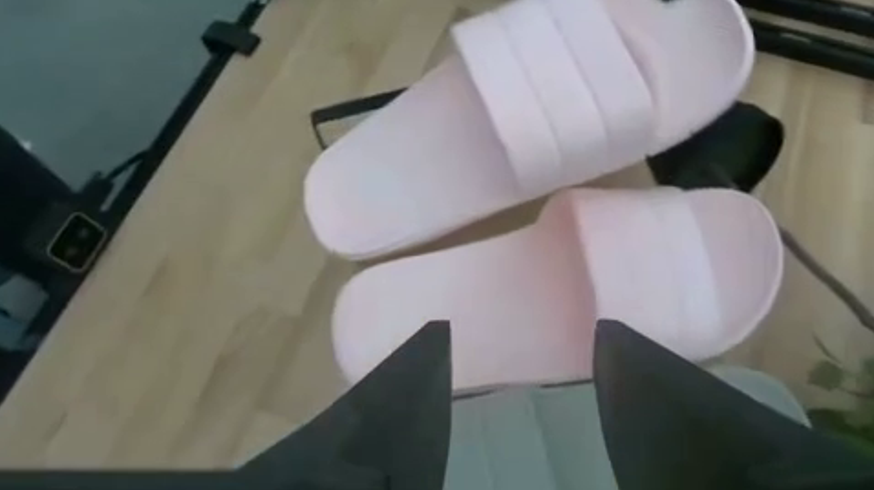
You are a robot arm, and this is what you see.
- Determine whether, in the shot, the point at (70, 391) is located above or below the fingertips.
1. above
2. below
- 2.
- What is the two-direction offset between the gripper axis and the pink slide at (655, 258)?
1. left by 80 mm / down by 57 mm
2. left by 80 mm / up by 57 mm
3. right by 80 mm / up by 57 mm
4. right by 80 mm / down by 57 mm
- 4.
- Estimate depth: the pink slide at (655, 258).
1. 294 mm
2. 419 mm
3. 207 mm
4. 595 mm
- 1.
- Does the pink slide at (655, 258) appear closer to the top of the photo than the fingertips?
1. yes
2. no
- 1.
